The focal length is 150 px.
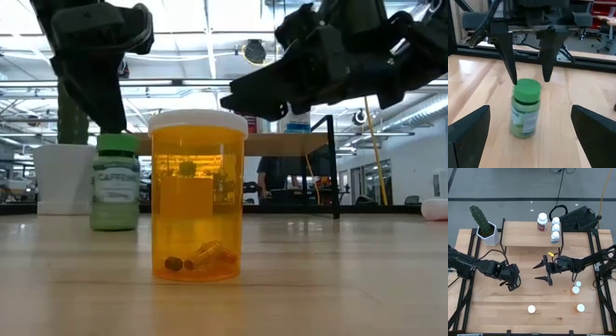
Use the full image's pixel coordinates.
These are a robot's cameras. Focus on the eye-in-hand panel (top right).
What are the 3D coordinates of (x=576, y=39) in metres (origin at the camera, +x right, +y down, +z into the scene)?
(1.182, -1.208, 4.209)

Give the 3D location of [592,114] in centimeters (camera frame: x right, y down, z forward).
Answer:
(3.4, 1.8, 9.0)

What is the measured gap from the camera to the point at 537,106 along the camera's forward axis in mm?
239

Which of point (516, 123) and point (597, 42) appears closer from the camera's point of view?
point (516, 123)

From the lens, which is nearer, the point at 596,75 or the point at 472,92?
the point at 472,92

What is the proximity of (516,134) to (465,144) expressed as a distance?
208 mm

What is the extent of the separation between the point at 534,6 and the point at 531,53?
1.269 feet

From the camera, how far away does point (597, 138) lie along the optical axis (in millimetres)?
81

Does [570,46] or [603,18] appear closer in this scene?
[603,18]

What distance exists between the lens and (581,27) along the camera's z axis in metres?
0.22

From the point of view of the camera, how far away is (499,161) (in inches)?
8.84

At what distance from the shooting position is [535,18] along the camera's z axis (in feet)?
0.66

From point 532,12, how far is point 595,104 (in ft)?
0.90

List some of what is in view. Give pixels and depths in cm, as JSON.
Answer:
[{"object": "green-capped medicine bottle", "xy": [526, 114], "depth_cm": 23.7}]

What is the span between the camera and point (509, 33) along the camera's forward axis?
19.2 cm

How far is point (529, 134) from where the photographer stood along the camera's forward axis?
26.4cm

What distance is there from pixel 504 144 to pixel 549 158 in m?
0.08

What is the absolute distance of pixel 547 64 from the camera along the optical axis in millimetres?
243
